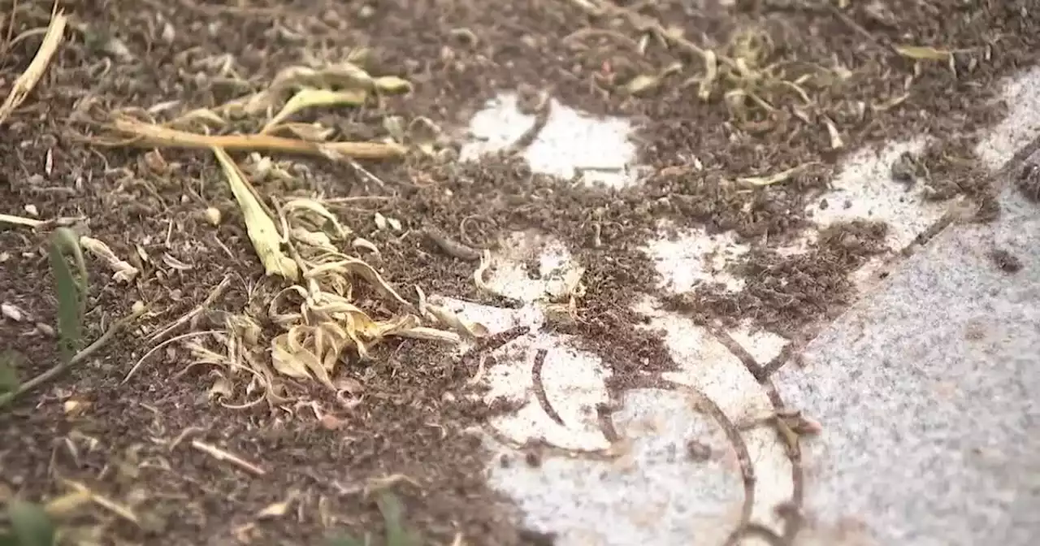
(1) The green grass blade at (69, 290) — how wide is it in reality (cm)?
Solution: About 0.7cm
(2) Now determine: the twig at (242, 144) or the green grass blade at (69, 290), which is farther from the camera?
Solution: The twig
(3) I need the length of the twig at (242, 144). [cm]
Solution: About 8.8cm
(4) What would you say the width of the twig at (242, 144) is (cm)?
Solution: About 0.4cm
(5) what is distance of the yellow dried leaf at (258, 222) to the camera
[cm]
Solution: About 44.6cm
